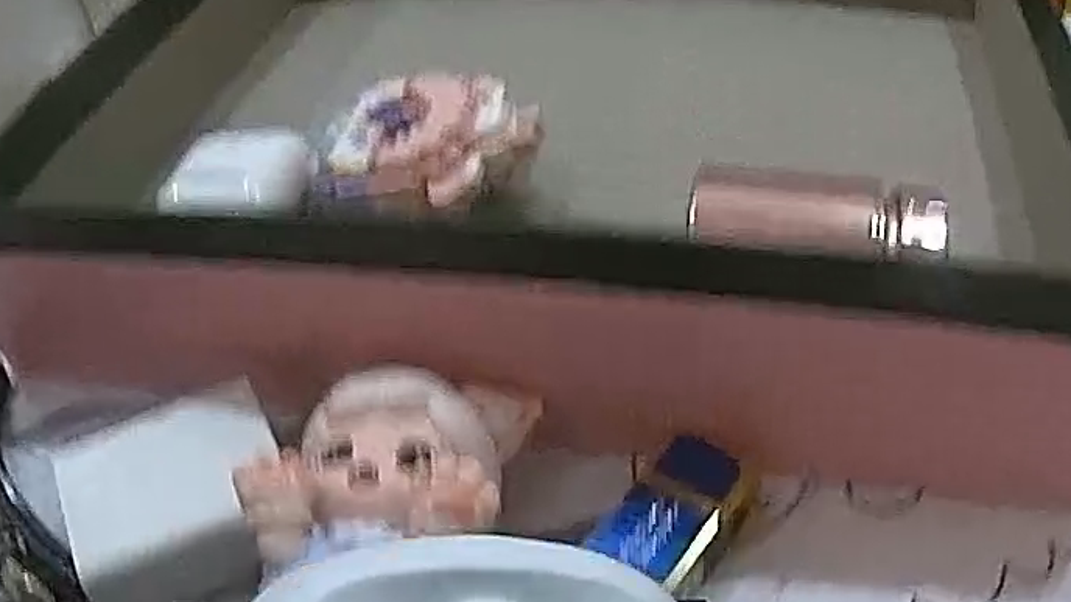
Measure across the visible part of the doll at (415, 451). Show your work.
True size ≈ 5.8 cm
Edge pixels: (235, 488), (528, 429)
Size in pixels = √((528 - 235)² + (488 - 429)²) = 299 px
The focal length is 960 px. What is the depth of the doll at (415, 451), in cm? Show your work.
Depth = focal length × true size / size in pixels = 960 × 5.8 / 299 = 18.6 cm
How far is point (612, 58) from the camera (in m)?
0.309
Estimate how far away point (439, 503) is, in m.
0.160
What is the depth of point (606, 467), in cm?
20.0
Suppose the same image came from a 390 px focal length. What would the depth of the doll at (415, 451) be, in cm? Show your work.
Depth = focal length × true size / size in pixels = 390 × 5.8 / 299 = 7.6 cm
